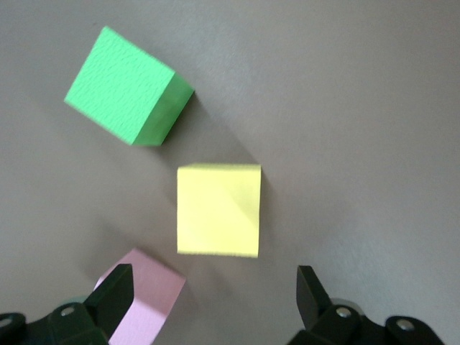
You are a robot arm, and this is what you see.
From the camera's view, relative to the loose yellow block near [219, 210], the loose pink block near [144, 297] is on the left.
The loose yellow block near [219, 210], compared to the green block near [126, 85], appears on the right side in the image.
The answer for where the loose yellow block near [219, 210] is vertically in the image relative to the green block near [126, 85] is down.
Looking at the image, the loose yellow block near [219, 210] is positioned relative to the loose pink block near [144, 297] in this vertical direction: up.
